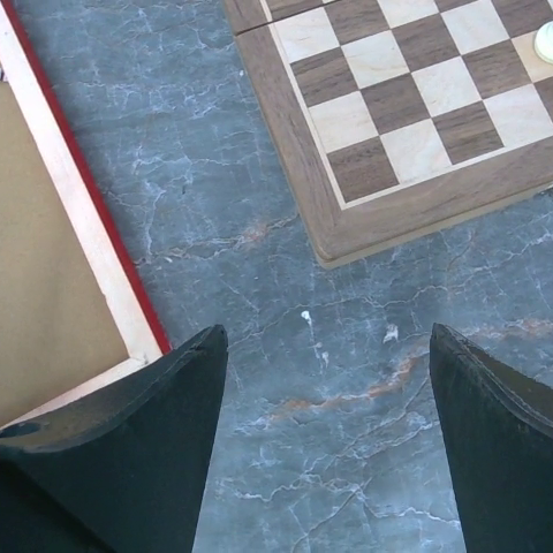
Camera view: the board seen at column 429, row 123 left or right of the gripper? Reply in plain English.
Confirmed: right.

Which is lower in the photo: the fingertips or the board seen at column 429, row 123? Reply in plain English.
In the photo, the fingertips appear lower than the board seen at column 429, row 123.

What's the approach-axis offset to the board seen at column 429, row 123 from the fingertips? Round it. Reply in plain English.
Something like 0.16 m.

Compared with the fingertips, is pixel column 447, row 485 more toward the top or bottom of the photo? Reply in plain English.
Pixel column 447, row 485 is closer to the bottom edge than the fingertips.

